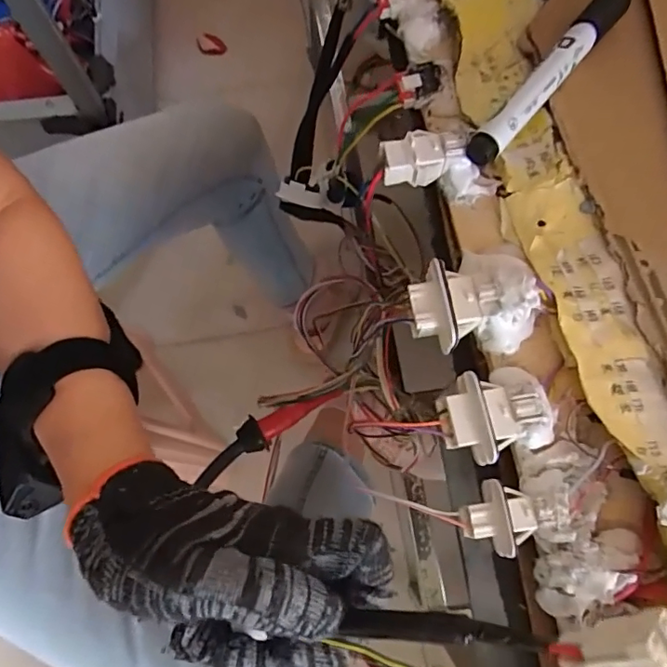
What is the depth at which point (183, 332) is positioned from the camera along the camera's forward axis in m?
1.097

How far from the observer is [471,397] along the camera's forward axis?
0.234 metres

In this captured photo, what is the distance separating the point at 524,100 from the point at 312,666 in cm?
27.7

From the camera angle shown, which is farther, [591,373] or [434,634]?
[591,373]

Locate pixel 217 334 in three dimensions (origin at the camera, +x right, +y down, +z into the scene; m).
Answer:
(-0.243, 0.003, 1.104)

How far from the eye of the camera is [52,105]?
0.799 meters

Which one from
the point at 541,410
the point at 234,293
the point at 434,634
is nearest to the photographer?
the point at 434,634

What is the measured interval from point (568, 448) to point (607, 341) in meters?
0.056

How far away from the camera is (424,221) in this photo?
535 millimetres

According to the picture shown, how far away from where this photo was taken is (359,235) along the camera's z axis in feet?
1.823

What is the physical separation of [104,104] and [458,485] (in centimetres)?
76.8

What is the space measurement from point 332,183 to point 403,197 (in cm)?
9.0

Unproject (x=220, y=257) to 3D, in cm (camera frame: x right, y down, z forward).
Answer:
(-22.7, -15.2, 106.0)

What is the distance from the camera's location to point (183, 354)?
110.2 cm

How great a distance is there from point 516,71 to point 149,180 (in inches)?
17.81

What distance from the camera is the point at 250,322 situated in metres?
1.099

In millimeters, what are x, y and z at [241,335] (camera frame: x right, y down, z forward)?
(-193, 5, 1104)

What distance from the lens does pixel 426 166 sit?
0.271 meters

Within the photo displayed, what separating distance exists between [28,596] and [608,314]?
1.485ft

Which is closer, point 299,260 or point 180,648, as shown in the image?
point 180,648

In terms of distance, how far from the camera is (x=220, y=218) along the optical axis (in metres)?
0.707

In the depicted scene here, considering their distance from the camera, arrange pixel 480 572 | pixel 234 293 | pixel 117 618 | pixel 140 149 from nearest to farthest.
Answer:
pixel 117 618 < pixel 140 149 < pixel 480 572 < pixel 234 293
